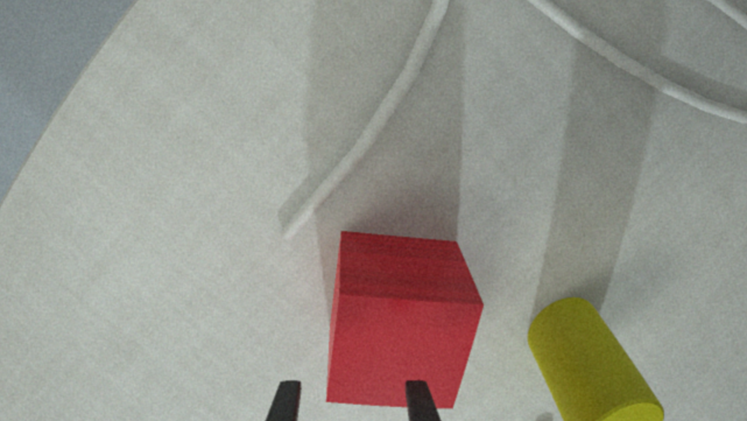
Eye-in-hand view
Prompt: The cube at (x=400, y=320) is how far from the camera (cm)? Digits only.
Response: 15.5

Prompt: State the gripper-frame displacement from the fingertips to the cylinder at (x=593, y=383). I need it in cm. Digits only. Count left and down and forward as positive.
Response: [-8.5, 1.6, 1.5]

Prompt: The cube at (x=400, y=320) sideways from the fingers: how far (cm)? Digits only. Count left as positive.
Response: -1.4

